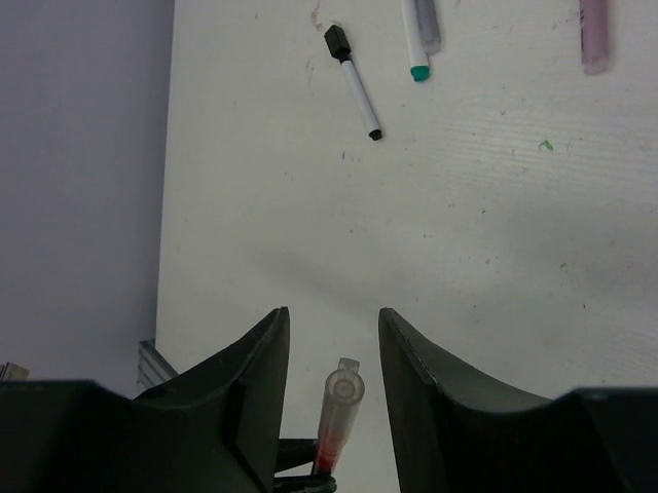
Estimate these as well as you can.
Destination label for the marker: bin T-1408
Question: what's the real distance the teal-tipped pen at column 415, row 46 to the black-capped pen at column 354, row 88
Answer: 2.4 inches.

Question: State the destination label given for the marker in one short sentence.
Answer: The marker should go to bin T-1408.

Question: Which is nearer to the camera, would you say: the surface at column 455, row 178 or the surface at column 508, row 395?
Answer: The surface at column 508, row 395.

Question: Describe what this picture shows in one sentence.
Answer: A gripper with dark fingers is above a pale, marked tabletop with several pens or markers lying on it.

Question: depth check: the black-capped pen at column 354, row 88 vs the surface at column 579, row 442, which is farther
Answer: The black-capped pen at column 354, row 88.

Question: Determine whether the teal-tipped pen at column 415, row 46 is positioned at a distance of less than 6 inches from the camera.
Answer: No.

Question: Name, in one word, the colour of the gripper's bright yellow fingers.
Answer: Black

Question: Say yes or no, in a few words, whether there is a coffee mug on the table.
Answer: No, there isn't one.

